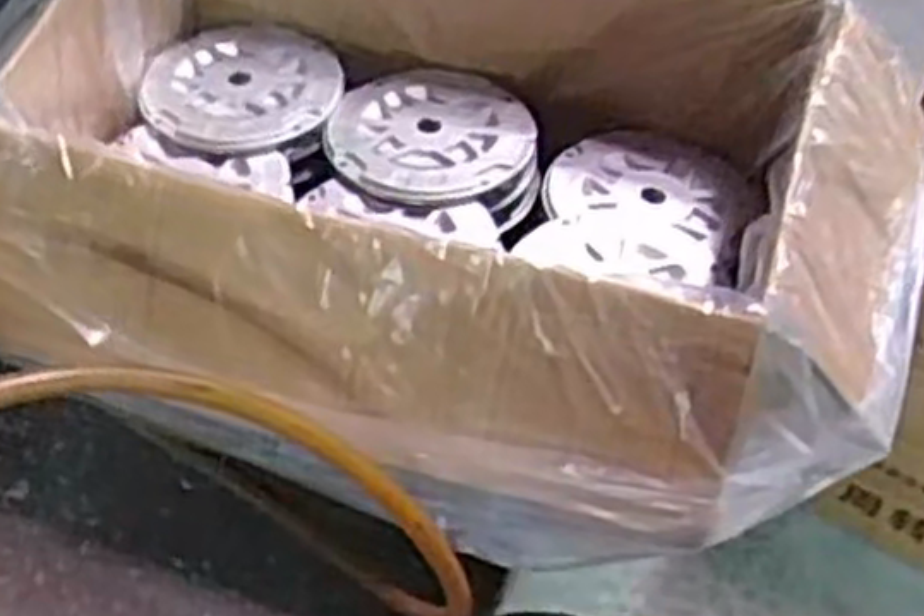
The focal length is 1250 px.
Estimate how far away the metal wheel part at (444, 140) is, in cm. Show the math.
Endpoints: (321, 146), (539, 146)
Actual size ~ 14.7 cm
Size in the image = 539 - 321 = 218 px
Depth = focal length * actual size / size in the image = 1250 * 14.7 / 218 = 84.3 cm
